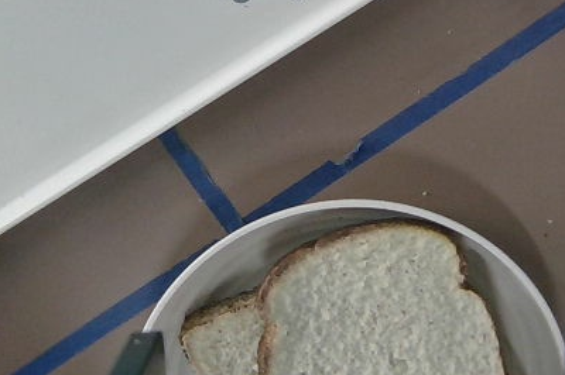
Which direction, left or right, aligns the end effector with the bread at (380, 353)? Answer: Right
Need depth of the bread at (380, 353) from the camera. Answer: About 277 millimetres
wrist camera vertical offset from the gripper's centerline to the bread at (380, 353) Answer: 60 millimetres down
